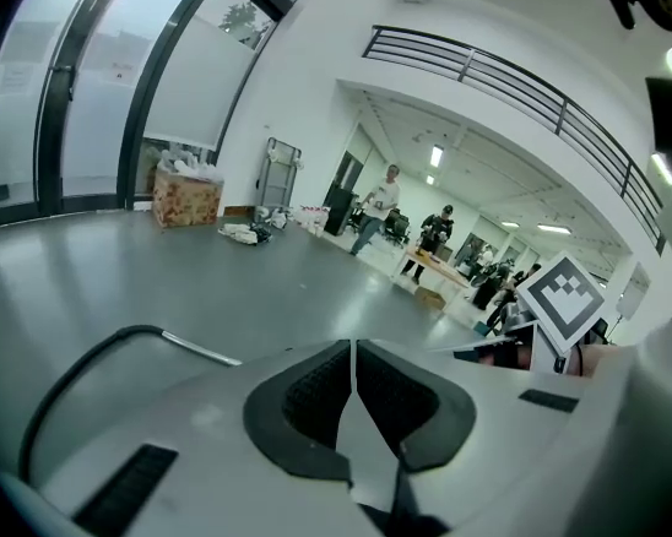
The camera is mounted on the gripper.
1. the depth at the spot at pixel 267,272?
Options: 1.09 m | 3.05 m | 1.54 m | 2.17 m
1.54 m
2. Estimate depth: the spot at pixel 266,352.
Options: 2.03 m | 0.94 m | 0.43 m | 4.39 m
0.94 m
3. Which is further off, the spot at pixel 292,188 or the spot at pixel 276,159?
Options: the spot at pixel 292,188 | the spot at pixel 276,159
the spot at pixel 292,188
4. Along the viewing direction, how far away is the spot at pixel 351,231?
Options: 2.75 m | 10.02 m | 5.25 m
5.25 m
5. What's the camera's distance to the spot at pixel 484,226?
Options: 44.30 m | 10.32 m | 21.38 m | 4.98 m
4.98 m
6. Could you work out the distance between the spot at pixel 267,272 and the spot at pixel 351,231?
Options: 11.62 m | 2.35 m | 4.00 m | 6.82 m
4.00 m
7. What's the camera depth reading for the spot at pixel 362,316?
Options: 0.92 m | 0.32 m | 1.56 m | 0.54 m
1.56 m
